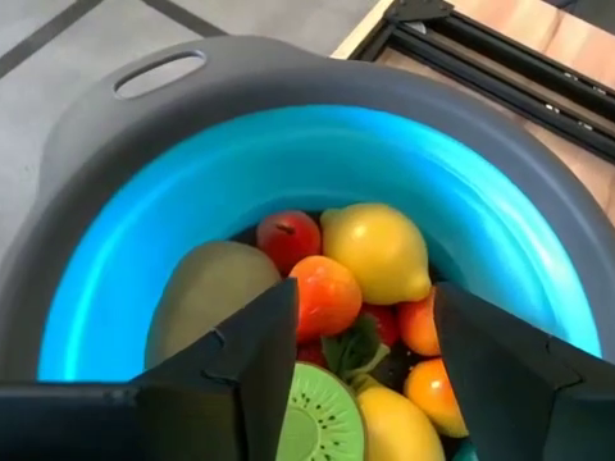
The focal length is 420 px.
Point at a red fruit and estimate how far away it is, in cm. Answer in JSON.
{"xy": [379, 311], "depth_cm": 18.0}
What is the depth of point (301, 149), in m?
0.177
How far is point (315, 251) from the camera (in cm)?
17.9
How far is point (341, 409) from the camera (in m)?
0.131
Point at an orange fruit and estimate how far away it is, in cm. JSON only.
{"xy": [427, 386], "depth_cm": 16.5}
